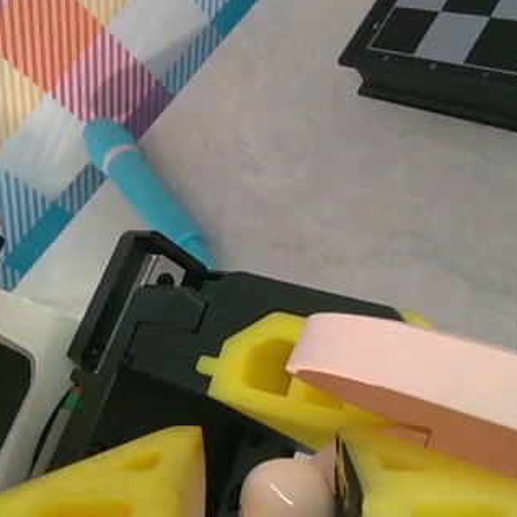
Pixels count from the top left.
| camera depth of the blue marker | 59.3 centimetres |
